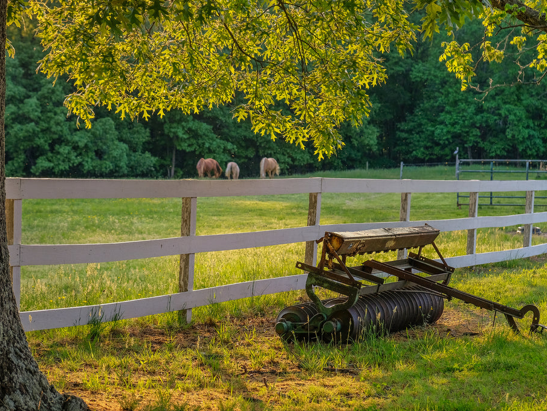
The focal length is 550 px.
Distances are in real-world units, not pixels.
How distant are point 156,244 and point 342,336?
1958 millimetres

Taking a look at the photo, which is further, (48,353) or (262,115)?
(262,115)

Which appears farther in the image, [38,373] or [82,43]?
[82,43]

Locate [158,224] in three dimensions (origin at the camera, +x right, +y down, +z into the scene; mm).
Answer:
(-3633, 592, 17415)

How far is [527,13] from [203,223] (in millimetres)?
11359

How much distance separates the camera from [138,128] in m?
42.6

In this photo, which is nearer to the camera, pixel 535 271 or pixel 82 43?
pixel 82 43

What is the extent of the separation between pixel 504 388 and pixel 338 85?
3.51 metres

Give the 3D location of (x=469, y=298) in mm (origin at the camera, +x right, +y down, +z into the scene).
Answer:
(1798, 854, 5052)

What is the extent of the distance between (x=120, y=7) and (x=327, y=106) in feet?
9.25

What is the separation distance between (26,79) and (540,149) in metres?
46.2

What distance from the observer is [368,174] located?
4394 centimetres

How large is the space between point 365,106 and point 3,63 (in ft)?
12.8

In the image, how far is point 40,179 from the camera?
4834 millimetres

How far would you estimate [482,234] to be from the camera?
1334 centimetres

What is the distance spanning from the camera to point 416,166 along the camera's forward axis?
2051 inches

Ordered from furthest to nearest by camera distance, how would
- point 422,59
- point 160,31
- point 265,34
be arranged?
1. point 422,59
2. point 160,31
3. point 265,34

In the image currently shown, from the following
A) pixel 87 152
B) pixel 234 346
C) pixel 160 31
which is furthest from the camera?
pixel 87 152

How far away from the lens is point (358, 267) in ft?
18.6

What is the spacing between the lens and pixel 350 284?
4842mm

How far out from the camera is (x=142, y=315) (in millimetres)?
5289

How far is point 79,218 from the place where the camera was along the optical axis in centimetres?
1792

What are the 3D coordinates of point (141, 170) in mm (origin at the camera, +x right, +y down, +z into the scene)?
(-10118, -2693, 42254)
